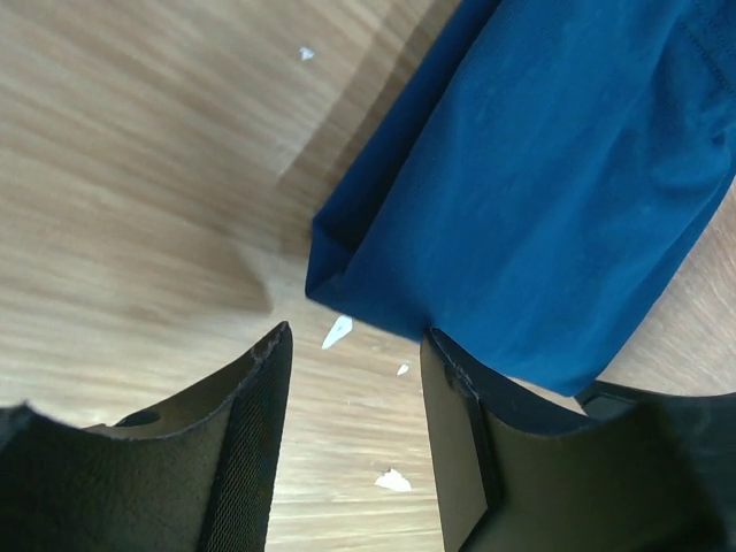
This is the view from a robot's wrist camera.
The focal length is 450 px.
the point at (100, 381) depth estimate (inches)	5
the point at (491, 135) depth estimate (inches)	6
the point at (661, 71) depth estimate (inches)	7
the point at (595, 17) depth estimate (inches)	6
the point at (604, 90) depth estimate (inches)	7
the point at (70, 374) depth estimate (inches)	5
